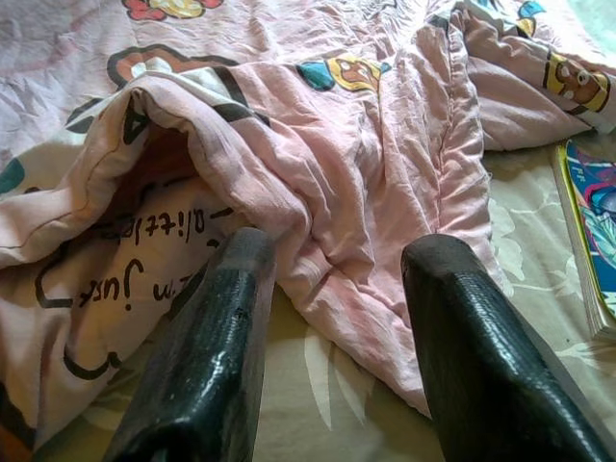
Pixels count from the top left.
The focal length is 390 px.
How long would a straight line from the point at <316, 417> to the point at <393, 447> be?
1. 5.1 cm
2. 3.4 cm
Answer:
1. 5.1 cm
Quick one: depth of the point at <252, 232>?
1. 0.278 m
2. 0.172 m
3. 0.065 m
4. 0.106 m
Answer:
4. 0.106 m
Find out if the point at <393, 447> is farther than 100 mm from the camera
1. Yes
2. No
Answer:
1. Yes
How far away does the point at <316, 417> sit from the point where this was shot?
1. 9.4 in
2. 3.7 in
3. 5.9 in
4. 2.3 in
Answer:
1. 9.4 in
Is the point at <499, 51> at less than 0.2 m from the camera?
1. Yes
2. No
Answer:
2. No
